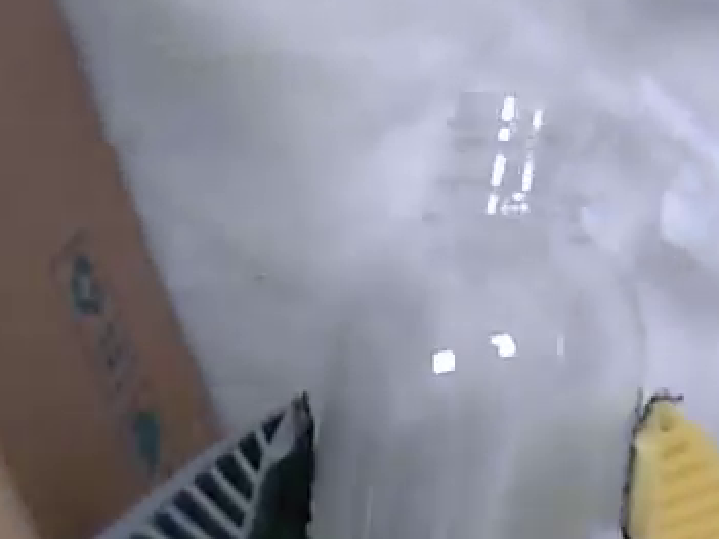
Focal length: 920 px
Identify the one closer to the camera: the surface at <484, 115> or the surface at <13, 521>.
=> the surface at <13, 521>
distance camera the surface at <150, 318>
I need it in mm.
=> 136 mm
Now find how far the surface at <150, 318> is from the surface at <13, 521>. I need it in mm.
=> 42 mm
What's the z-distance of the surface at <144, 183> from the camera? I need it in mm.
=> 137 mm
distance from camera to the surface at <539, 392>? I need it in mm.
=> 144 mm
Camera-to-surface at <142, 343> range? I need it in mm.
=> 132 mm
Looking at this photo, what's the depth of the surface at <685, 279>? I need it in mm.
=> 138 mm
